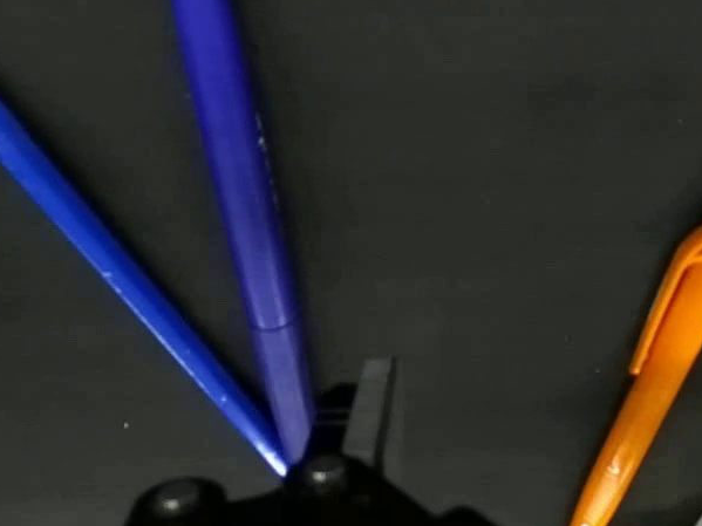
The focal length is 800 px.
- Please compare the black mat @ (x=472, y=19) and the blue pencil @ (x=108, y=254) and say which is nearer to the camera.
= black mat
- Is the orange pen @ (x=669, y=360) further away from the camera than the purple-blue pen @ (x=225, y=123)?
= Yes.
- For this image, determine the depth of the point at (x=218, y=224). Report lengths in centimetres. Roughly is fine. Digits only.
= 18
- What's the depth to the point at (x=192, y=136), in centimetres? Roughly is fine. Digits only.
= 16
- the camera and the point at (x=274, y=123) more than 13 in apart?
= No.
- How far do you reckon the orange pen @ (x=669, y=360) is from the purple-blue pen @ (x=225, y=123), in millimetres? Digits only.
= 114
